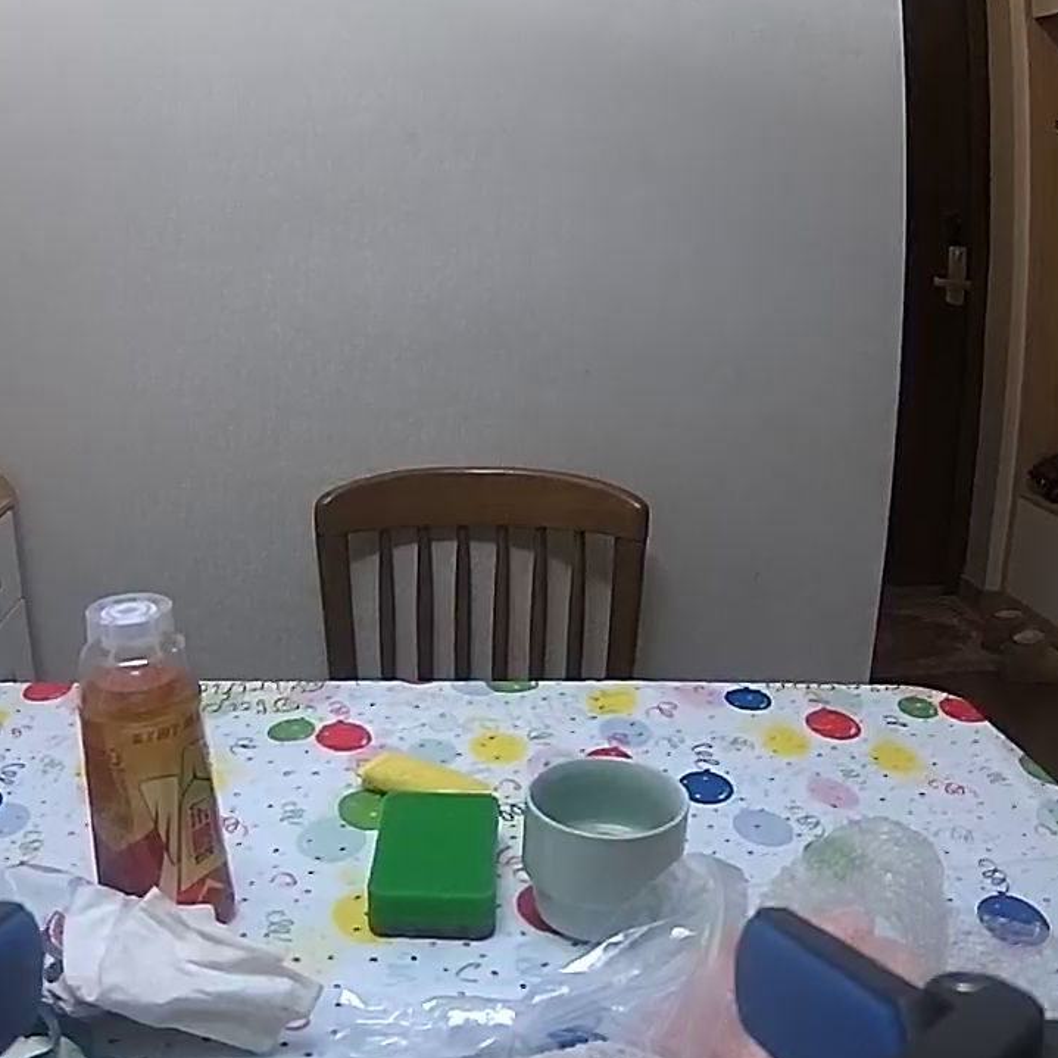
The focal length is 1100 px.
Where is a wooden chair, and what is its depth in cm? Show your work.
Pixel: (481, 576)
Edge pixels: (318, 576), (643, 576)
Apparent size = 643 - 318 = 325 px
True size ~ 44.7 cm
Distance from the camera = focal length * true size / apparent size = 1100 * 44.7 / 325 = 151.3 cm
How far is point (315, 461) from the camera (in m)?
1.508
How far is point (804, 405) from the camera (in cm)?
149.1
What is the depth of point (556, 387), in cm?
148.1
